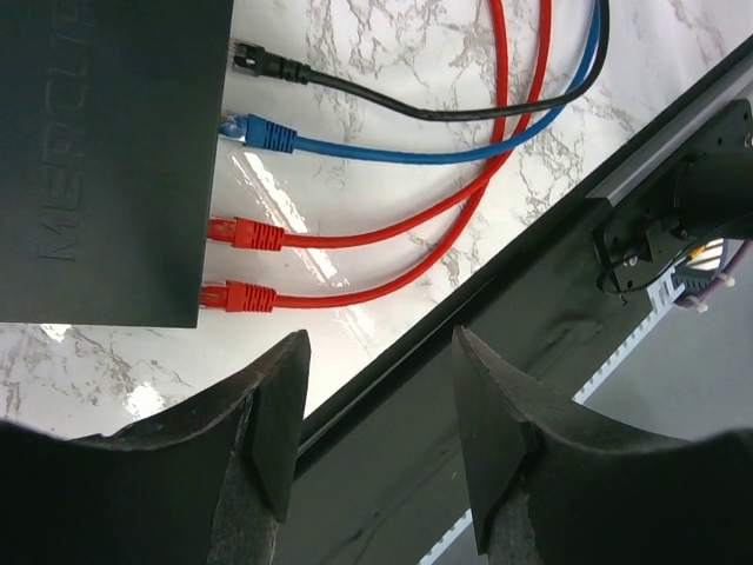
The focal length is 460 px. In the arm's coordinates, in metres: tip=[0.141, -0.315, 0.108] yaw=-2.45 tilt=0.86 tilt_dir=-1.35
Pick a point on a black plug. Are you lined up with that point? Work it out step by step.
Black plug: at (265, 65)
Going straight down, the gripper lands at: (298, 302)
Offset right in the picture ≈ -0.014 m
Offset up in the picture ≈ 0.104 m
Picture right, in the arm's axes = (cos(yaw), sin(yaw)) = (cos(-2.45), sin(-2.45)) = (-0.770, -0.638)
Picture up, in the arm's axes = (-sin(yaw), cos(yaw)) = (0.638, -0.770)
Move = offset right × picture right + offset up × picture up = -0.014 × (-0.770, -0.638) + 0.104 × (0.638, -0.770) = (0.077, -0.071) m
Target = tip + move = (0.141, -0.315) + (0.077, -0.071) = (0.218, -0.386) m
Length of the move = √(0.077² + (-0.071)²) = 0.105 m
Lined up (within 0.02 m)? 0.105 ≥ 0.02, so no
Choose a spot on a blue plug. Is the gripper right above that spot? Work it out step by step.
Blue plug: at (261, 133)
Going straight down, the gripper lands at: (298, 302)
Offset right in the picture ≈ -0.016 m
Offset up in the picture ≈ 0.076 m
Picture right, in the arm's axes = (cos(yaw), sin(yaw)) = (cos(-2.45), sin(-2.45)) = (-0.770, -0.638)
Picture up, in the arm's axes = (-sin(yaw), cos(yaw)) = (0.638, -0.770)
Move = offset right × picture right + offset up × picture up = -0.016 × (-0.770, -0.638) + 0.076 × (0.638, -0.770) = (0.061, -0.048) m
Target = tip + move = (0.141, -0.315) + (0.061, -0.048) = (0.202, -0.363) m
Length of the move = √(0.061² + (-0.048)²) = 0.078 m
Lined up (within 0.02 m)? 0.078 ≥ 0.02, so no
